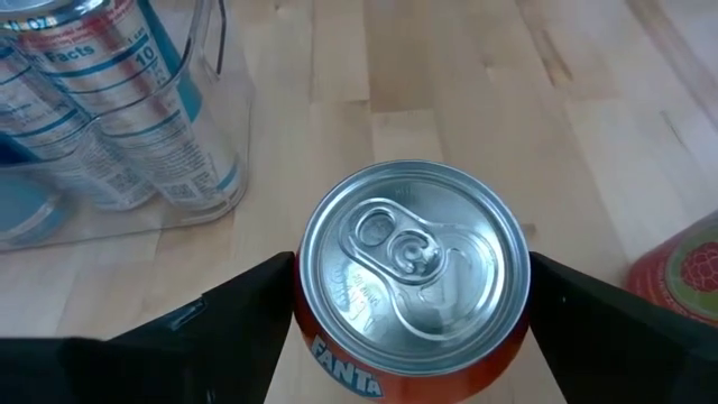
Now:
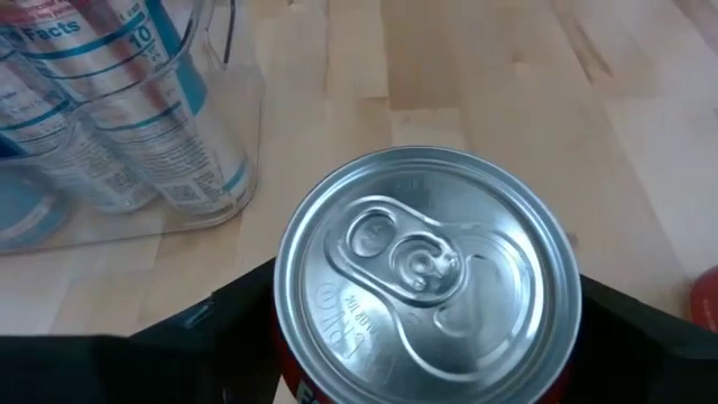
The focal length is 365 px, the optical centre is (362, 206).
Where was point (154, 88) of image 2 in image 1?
[158, 101]
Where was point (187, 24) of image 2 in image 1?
[186, 44]
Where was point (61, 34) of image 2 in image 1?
[77, 56]
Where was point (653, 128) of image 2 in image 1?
[607, 128]
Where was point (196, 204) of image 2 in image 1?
[192, 202]
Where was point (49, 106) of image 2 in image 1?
[59, 114]
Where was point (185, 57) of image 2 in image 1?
[184, 73]
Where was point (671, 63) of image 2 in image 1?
[625, 68]
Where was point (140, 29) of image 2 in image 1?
[145, 49]
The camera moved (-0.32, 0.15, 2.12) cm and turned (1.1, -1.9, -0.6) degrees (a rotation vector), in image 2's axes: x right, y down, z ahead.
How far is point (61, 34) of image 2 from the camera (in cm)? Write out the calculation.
Match in image 1: (77, 56)
Lens distortion: small
Corrected for the turn = (77, 56) rotated by (-1.1, 1.9, 0.6) degrees = (100, 65)
Shift in x = 100 - 61 = 39 px
Pixels from centre = 100 - 362 = -262 px
Depth = (focal length * move right - pixels from centre * move ahead) / shift = (365 * (-0.32) - (-262) * 2.12) / 39 = (-116.8 - (-555.44)) / 39 = 438.64 / 39 = 11.2 cm
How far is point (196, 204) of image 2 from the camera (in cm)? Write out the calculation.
Match in image 1: (192, 202)
Lens distortion: small
Corrected for the turn = (192, 202) rotated by (-1.1, 1.9, 0.6) degrees = (207, 207)
Shift in x = 207 - 196 = 11 px
Pixels from centre = 207 - 362 = -155 px
Depth = (focal length * move right - pixels from centre * move ahead) / shift = (365 * (-0.32) - (-155) * 2.12) / 11 = (-116.8 - (-328.6)) / 11 = 211.8 / 11 = 19.3 cm
